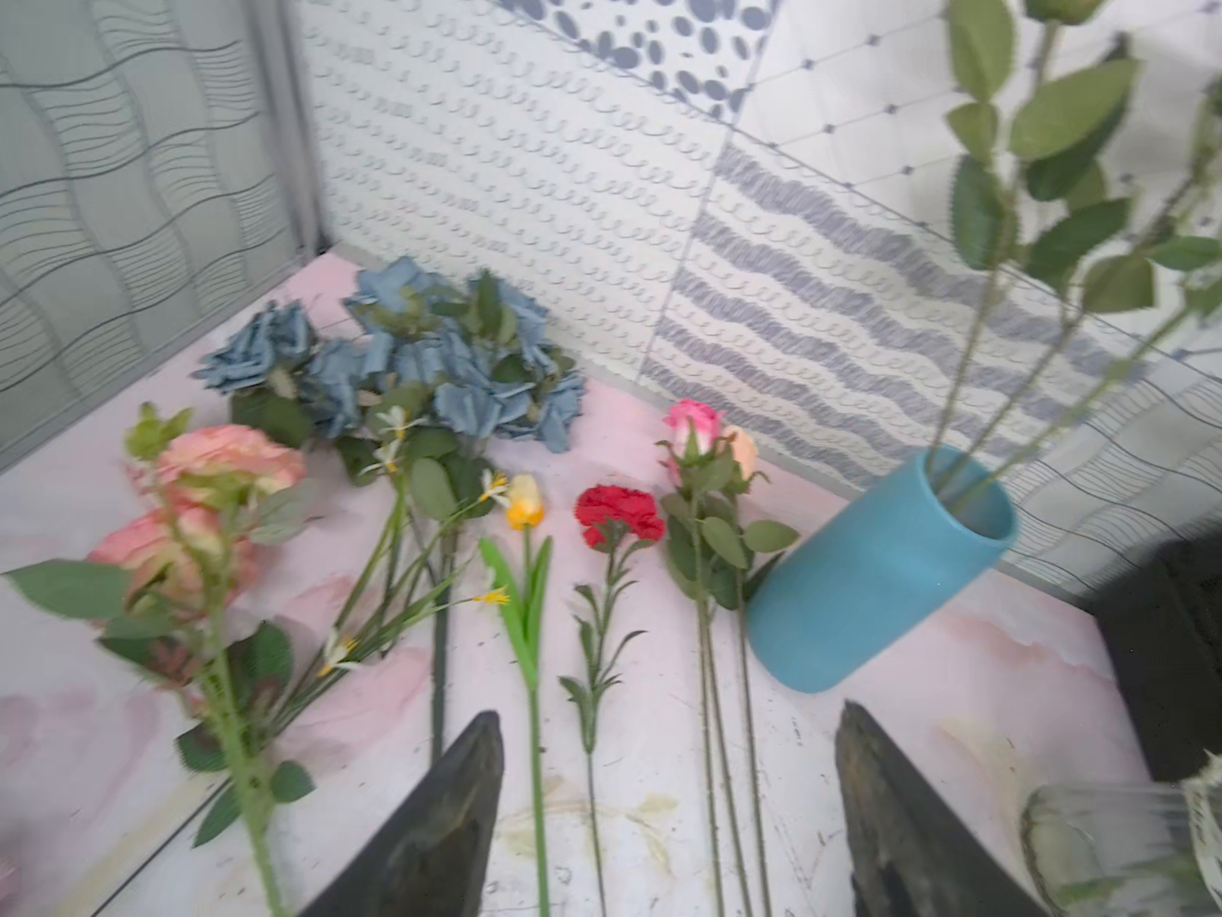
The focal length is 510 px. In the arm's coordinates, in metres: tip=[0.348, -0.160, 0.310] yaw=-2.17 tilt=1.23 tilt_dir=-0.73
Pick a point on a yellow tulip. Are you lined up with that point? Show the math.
Yellow tulip: pixel (525, 500)
Going straight down, the gripper lands at: (496, 882)
Error right in the image ≈ -0.031 m (measured parallel to the ground, though from here the point appears right of the landing spot)
Error up in the image ≈ 0.224 m
Image right, in the arm's axes = (cos(yaw), sin(yaw)) = (cos(-2.17), sin(-2.17)) = (-0.564, -0.826)
Image up, in the arm's axes = (-sin(yaw), cos(yaw)) = (0.826, -0.564)
Move = error right · image right + error up · image up = -0.031 · (-0.564, -0.826) + 0.224 · (0.826, -0.564) = (0.203, -0.101) m
Target = tip + move = (0.348, -0.160) + (0.203, -0.101) = (0.551, -0.261) m
Distance to move = √(0.203² + (-0.101)²) = 0.227 m
Lined up (within 0.02 m)? 0.227 ≥ 0.02, so no
